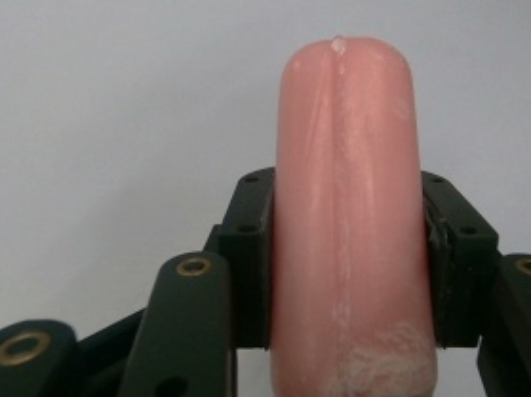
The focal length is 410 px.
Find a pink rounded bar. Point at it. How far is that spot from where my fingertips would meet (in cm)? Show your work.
Where the fingertips would meet: at (332, 195), depth ≈ 10.8 cm
Pink rounded bar: at (354, 358), depth ≈ 7.5 cm
Forward = object depth − fingertip depth = 7.5 − 10.8 = -3.3 cm
Right of the fingertips ≈ 0.3 cm
Down from the fingertips ≈ 3.1 cm
Straight-line distance = √(forward² + right² + down²) = √((-3.3)² + 0.3² + 3.1²) = 4.5 cm
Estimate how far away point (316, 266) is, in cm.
8.0
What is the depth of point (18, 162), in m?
0.175
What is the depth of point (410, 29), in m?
0.214
